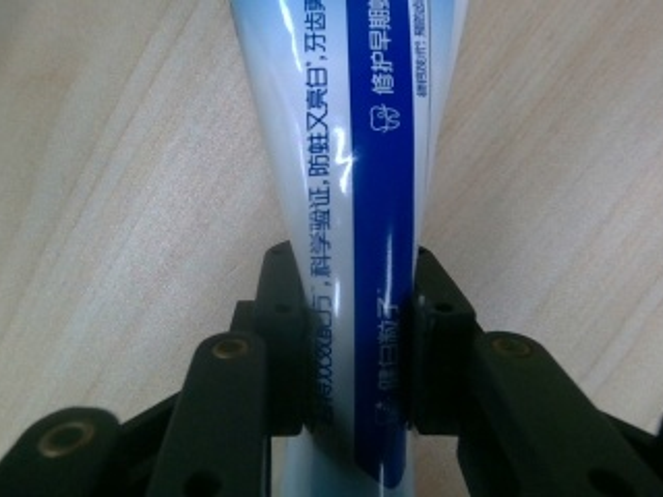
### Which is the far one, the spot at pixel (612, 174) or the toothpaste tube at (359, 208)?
The spot at pixel (612, 174).

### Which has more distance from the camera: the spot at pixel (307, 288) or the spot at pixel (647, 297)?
The spot at pixel (647, 297).

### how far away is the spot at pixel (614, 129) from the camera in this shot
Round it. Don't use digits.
Twelve centimetres.

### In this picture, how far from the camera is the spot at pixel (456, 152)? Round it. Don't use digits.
Twelve centimetres.

